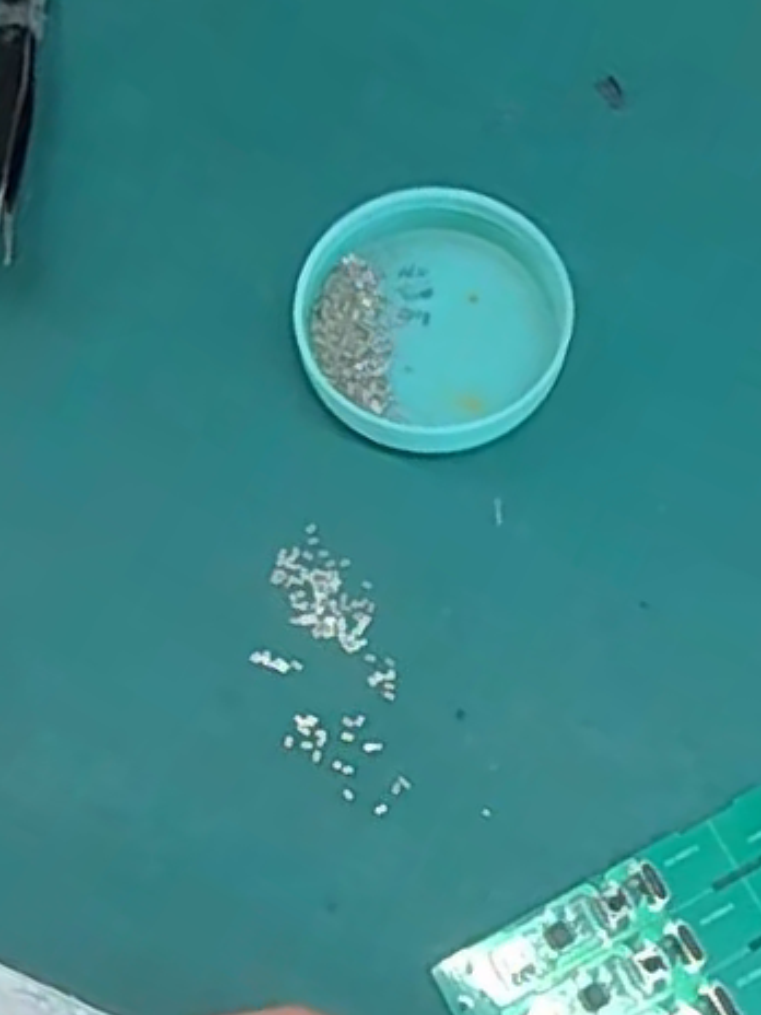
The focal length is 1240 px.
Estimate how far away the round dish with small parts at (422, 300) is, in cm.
30.3
